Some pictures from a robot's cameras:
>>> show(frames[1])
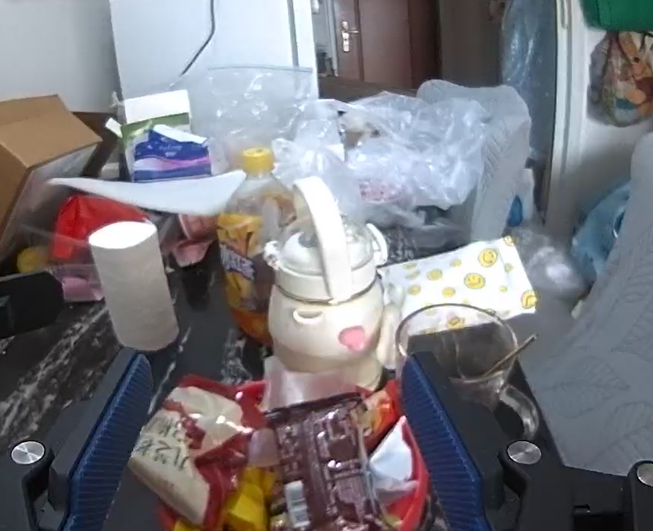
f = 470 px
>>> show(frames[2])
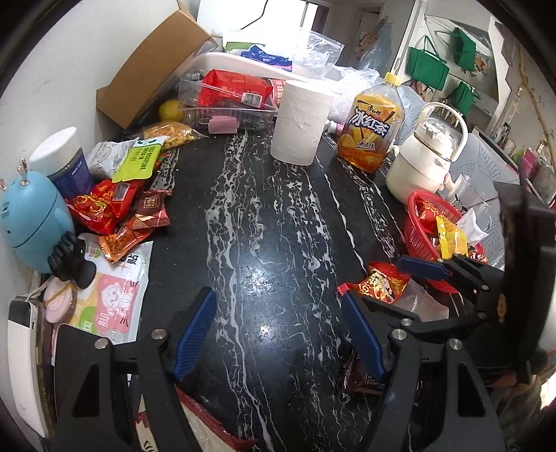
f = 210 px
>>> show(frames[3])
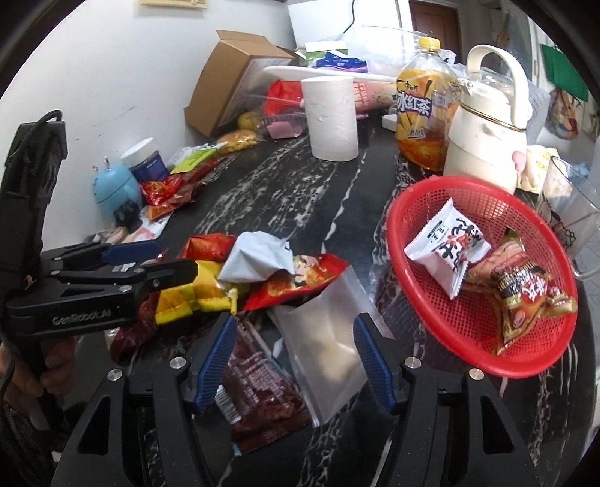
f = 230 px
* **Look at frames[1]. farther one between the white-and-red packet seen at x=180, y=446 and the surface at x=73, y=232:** The surface at x=73, y=232
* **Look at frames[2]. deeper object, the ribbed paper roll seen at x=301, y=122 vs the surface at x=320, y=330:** The ribbed paper roll seen at x=301, y=122
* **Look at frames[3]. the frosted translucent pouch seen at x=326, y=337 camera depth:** 5.8 inches
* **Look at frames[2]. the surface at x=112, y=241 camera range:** 6.6 inches
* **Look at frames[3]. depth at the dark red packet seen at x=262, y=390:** 4.8 inches
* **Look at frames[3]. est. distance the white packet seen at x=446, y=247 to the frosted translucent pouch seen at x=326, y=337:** 4.4 inches
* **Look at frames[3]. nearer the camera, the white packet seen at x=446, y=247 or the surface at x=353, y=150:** The white packet seen at x=446, y=247
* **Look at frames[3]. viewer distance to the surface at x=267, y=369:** 5.1 inches
